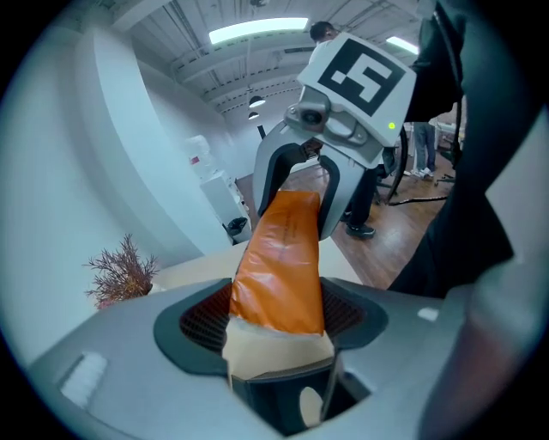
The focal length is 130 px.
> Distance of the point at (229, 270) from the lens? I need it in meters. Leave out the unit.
0.385
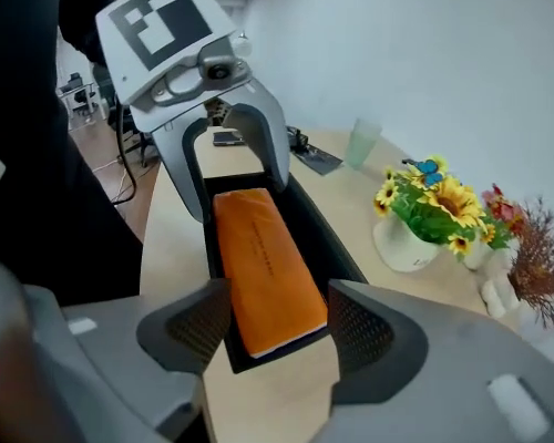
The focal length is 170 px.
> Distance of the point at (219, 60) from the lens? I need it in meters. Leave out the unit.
0.085
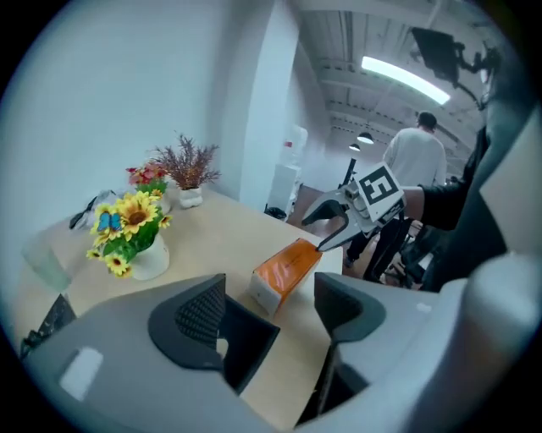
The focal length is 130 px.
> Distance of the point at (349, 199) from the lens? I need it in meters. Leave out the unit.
0.223
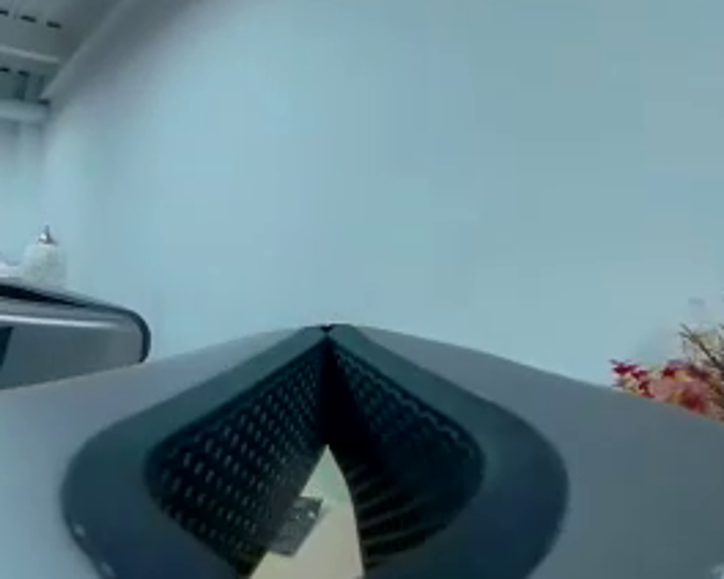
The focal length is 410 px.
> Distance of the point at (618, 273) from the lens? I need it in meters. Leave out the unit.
0.782
